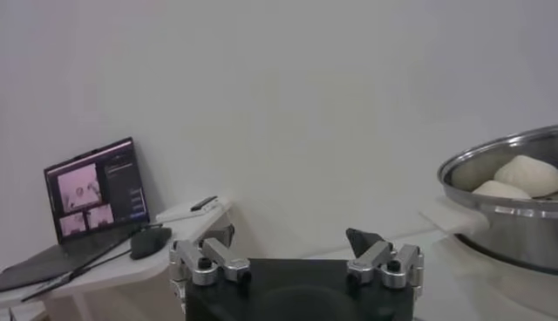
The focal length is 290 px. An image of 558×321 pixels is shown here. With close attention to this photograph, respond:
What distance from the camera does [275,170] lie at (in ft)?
2.50

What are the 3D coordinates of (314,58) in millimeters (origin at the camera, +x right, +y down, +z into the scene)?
(82, -247, 691)

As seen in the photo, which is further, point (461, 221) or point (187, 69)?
point (187, 69)

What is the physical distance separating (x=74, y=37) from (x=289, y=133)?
70.1 cm

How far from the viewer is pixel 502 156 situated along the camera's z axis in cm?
45.7

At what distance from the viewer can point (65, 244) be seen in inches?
34.28

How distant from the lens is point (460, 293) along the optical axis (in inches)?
18.72

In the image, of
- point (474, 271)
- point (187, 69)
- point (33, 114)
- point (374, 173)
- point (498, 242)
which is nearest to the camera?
point (498, 242)

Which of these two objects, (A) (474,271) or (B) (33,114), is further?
(B) (33,114)

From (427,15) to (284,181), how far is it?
1.642ft

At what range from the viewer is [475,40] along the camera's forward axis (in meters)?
0.60

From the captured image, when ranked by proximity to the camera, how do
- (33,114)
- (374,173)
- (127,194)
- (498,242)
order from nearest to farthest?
(498,242) < (374,173) < (127,194) < (33,114)

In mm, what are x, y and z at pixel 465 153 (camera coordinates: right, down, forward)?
(302, -13, 466)

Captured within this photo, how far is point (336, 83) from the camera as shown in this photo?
0.69 metres

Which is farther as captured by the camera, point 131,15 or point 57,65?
point 57,65

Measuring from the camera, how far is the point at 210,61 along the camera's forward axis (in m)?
0.75

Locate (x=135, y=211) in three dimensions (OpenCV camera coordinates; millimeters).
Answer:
(-425, 146, 837)

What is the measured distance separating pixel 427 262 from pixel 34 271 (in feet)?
2.92

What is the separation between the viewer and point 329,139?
2.342 feet

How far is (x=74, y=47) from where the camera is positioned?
842 mm

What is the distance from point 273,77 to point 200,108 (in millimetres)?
221

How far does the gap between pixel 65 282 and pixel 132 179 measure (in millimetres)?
347

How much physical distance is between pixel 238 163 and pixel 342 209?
30.0 cm
